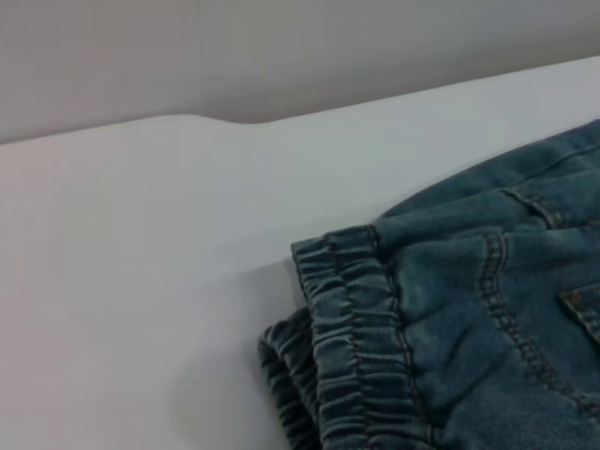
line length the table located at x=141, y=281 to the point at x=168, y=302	21 millimetres
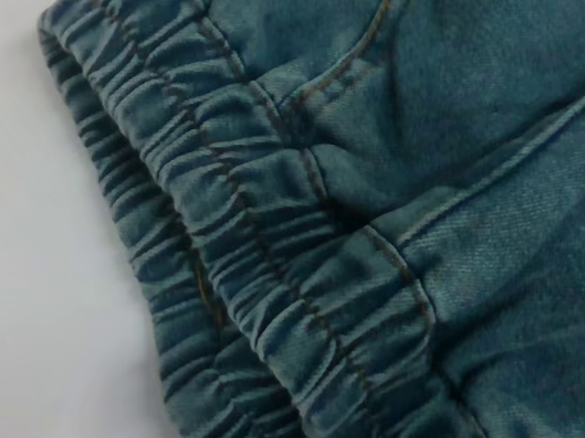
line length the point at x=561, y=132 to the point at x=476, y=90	28 millimetres
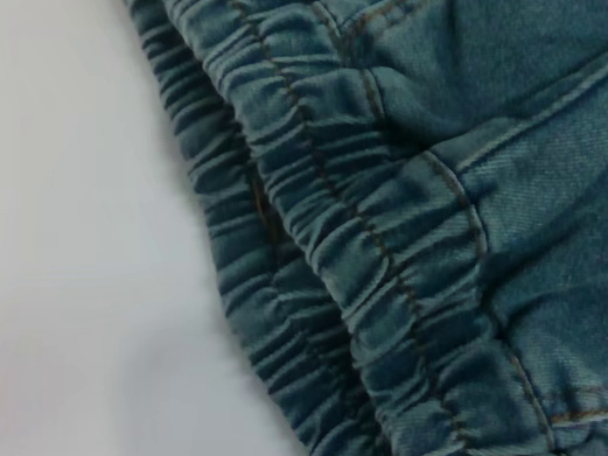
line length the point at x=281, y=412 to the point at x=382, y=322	39 millimetres
